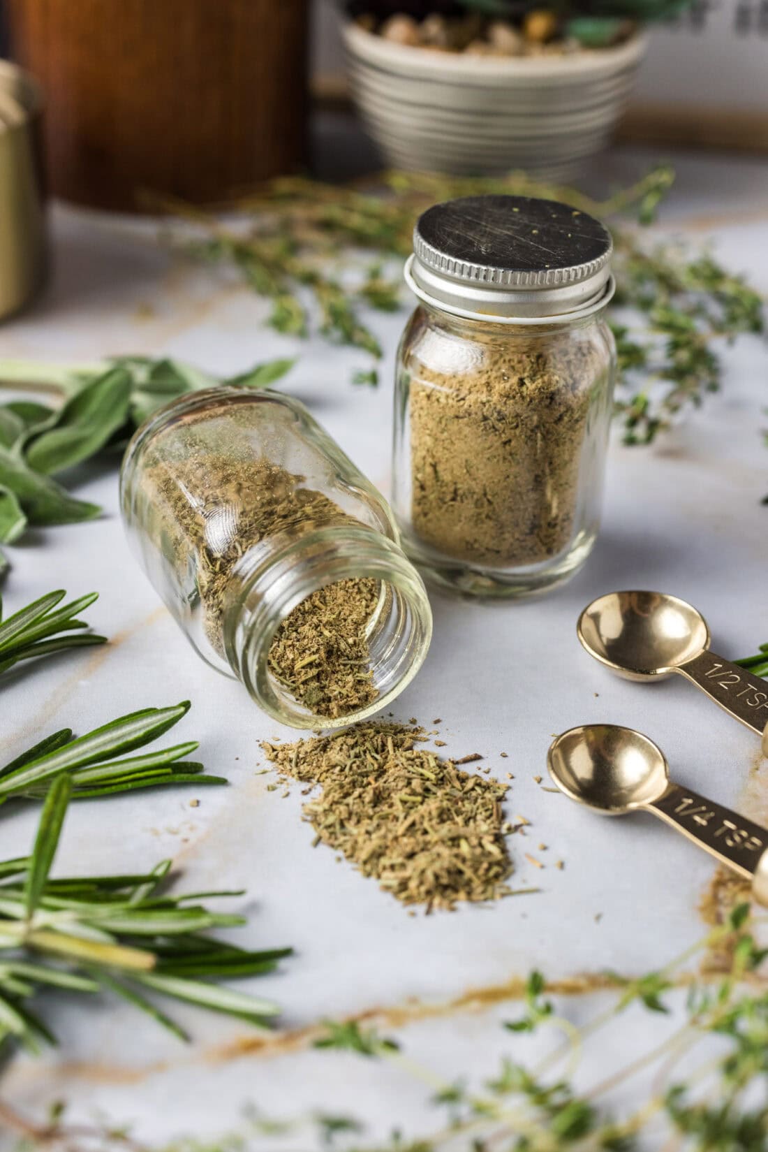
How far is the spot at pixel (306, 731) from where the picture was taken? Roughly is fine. I'd estimate 353 millimetres.
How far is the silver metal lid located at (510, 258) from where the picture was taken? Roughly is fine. I'd estimate 346 millimetres.
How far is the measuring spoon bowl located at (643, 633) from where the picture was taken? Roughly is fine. I'd estimate 372 millimetres.
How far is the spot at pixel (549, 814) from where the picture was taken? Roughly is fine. I'd estimate 334 millimetres.
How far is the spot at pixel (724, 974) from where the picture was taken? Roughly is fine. I'd estimate 306 millimetres.
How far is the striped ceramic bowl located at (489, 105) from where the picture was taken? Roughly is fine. I'd estimate 522 millimetres.
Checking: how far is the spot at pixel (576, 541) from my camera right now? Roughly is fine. The camera is 385 millimetres from the spot at pixel (576, 541).
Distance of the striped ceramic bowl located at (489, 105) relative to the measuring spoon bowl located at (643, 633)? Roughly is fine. My estimate is 216 millimetres.
